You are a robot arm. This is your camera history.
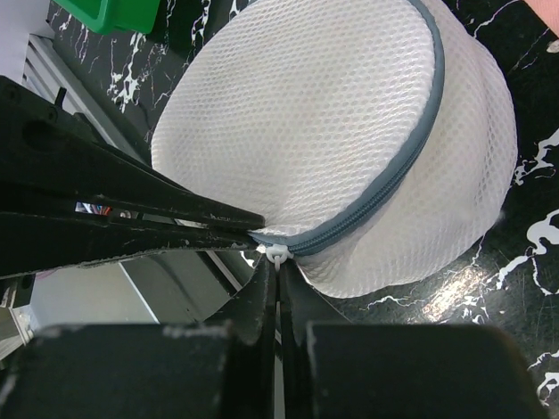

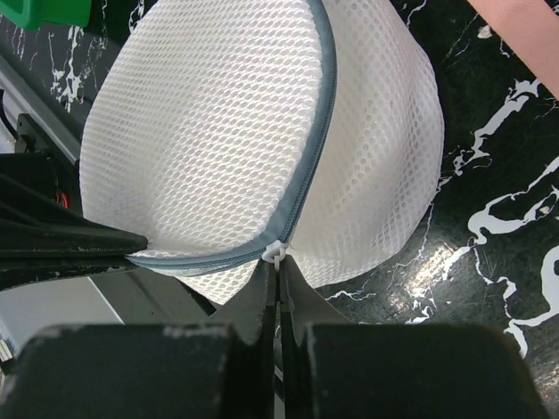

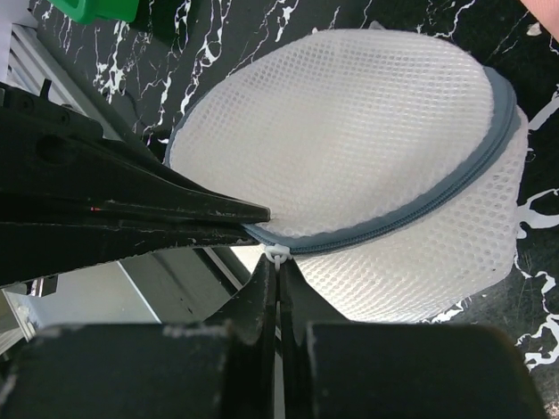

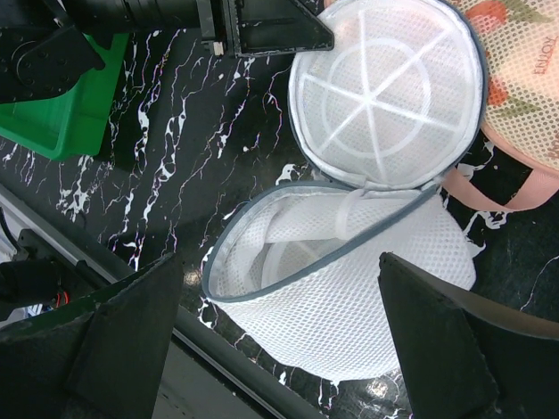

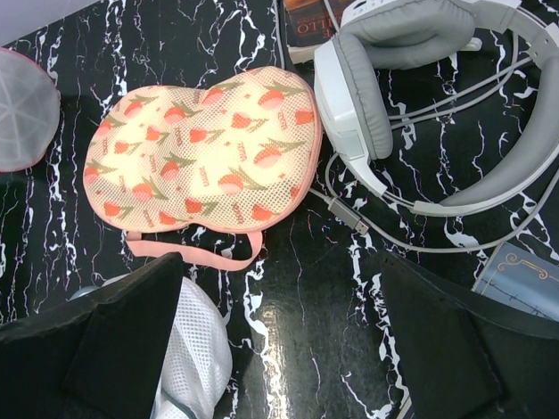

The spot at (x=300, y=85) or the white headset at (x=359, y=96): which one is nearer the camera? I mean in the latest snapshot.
It's the white headset at (x=359, y=96).
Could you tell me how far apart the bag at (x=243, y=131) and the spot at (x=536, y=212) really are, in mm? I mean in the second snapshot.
approx 156 mm
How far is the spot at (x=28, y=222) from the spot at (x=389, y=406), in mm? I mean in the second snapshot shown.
Just about 144 mm.
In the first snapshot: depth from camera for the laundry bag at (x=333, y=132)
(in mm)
Its depth is about 141 mm.
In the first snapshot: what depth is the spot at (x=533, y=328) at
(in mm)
About 201 mm from the camera.
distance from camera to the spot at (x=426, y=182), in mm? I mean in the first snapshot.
Roughly 130 mm from the viewpoint.
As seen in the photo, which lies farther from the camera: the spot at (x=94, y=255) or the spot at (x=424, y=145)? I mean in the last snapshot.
The farther one is the spot at (x=94, y=255).
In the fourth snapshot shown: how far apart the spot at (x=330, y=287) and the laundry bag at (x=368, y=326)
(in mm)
Around 42 mm, point to point.
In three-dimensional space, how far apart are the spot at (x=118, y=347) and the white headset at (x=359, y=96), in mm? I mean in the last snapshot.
I get 252 mm.
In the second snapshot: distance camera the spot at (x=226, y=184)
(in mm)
150 mm from the camera.
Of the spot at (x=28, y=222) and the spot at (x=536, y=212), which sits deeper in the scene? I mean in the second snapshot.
That would be the spot at (x=536, y=212).
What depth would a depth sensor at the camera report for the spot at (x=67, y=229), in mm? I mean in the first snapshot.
Roughly 92 mm.
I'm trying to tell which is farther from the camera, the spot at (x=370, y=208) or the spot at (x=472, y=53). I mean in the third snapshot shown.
The spot at (x=472, y=53) is deeper.
